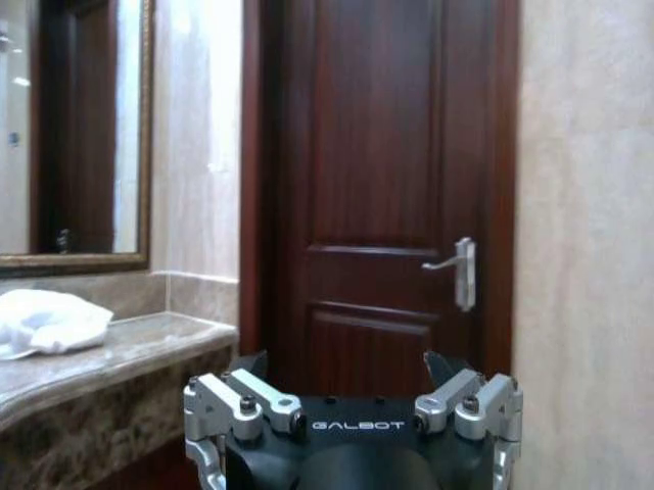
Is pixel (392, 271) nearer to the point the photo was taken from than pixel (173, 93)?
Yep

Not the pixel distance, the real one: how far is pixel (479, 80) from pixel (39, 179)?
About 218.8 cm

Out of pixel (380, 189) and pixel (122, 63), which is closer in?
Pixel (380, 189)

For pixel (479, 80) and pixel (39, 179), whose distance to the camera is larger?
Pixel (39, 179)

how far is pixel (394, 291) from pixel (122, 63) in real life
About 140.8 cm

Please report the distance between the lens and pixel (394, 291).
About 102.4 cm

